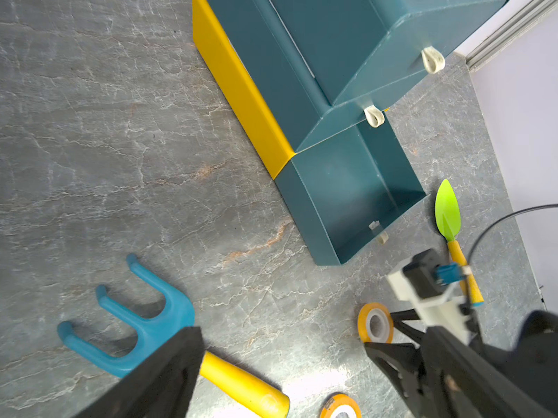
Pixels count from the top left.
What does the arm have to do, in the gripper's frame, to bring its fingertips to the yellow handle at pixel [243, 386]? Answer: Left 2.4 in, down 6.3 in, forward 2.6 in
